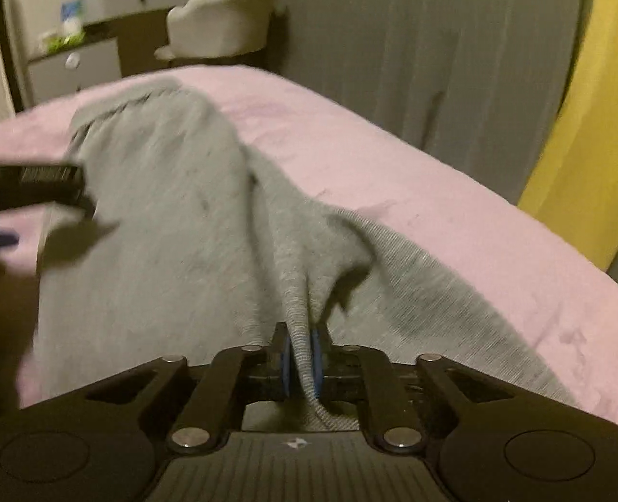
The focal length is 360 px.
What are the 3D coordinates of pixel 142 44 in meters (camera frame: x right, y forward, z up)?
(-0.690, 1.188, 0.868)

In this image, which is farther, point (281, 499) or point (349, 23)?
point (349, 23)

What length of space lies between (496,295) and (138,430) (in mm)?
222

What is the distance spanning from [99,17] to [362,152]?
1494 millimetres

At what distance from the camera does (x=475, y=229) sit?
262 millimetres

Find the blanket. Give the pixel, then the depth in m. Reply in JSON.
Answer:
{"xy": [461, 210], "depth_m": 0.279}

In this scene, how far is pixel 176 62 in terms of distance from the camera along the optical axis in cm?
124.6

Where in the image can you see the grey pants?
(176,220)

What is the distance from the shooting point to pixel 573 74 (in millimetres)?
542

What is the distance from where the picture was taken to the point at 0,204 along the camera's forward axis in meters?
0.162

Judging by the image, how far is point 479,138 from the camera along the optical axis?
0.830m

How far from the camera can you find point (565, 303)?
20.7cm

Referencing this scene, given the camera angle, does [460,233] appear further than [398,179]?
No

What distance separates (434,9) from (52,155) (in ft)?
3.014

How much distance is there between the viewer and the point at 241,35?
3.807 feet

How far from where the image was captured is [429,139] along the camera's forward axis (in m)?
0.960

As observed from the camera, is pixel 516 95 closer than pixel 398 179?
No

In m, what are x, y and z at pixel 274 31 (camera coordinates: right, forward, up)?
(-0.133, 1.249, 0.897)

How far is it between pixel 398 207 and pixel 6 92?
1.889 m
